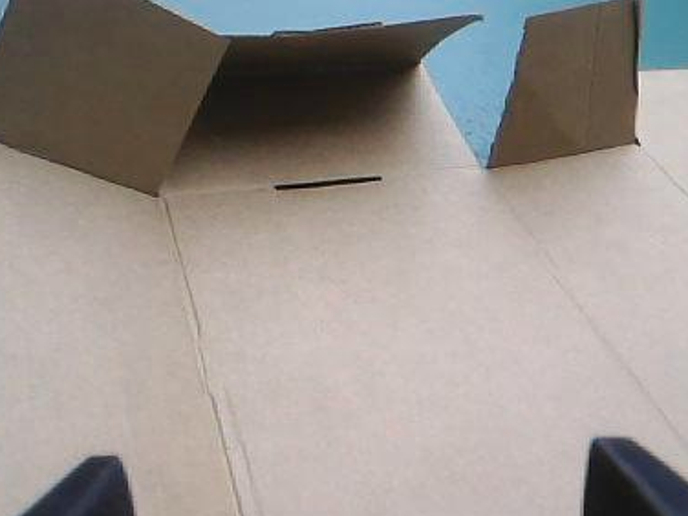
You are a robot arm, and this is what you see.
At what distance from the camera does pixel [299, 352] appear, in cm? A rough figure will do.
39 centimetres.

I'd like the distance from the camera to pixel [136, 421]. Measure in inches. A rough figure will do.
14 inches.

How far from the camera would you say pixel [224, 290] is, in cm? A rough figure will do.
41 centimetres.

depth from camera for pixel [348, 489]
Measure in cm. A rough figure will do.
33 centimetres.

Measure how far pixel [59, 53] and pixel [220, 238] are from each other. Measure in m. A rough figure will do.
0.11 metres.

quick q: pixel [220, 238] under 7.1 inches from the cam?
No.

